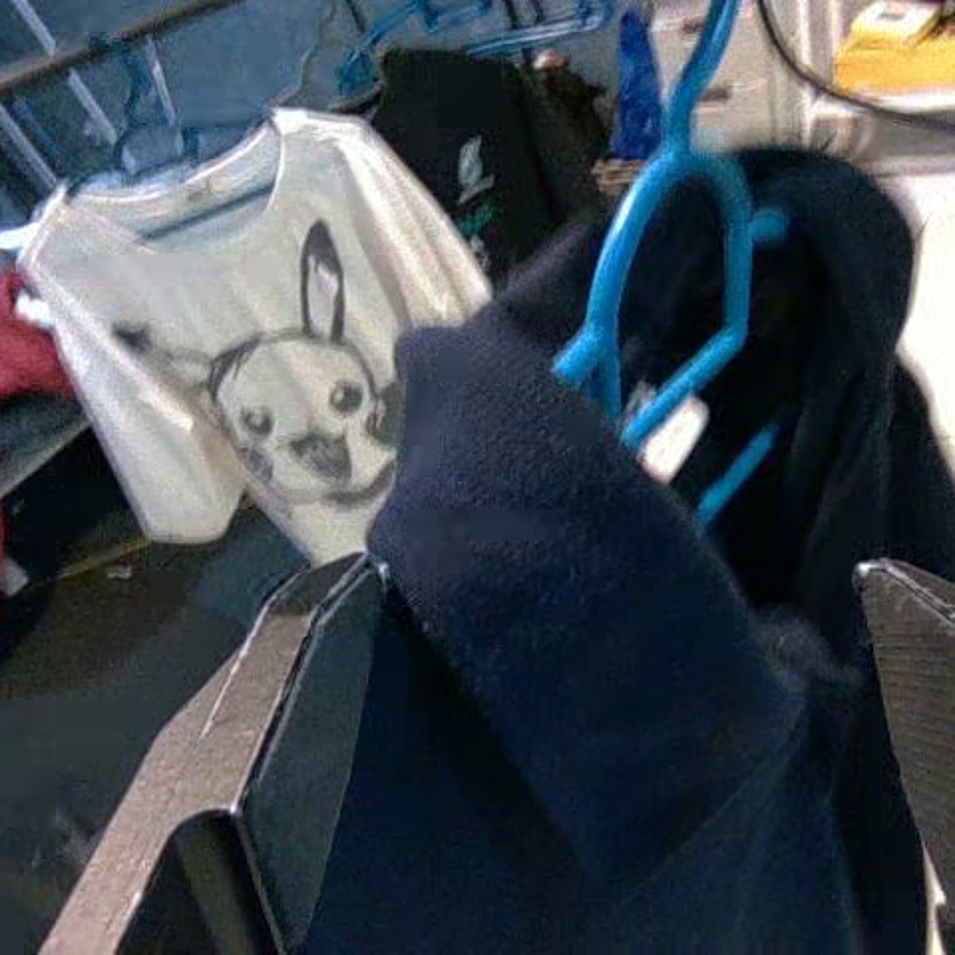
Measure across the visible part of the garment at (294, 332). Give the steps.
Physical span ≈ 39.6 cm
Edge pixels: (92, 420), (470, 257)
Apparent span = √((470 - 92)² + (420 - 257)²) = 412 px
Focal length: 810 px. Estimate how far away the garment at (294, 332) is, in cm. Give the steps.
Distance = focal length × physical span / apparent span = 810 × 39.6 / 412 = 77.9 cm
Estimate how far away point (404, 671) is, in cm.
10.4
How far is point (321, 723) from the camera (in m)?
0.08
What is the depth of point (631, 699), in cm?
10.7
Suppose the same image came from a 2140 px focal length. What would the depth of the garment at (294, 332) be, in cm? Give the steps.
Distance = focal length × physical span / apparent span = 2140 × 39.6 / 412 = 205.7 cm
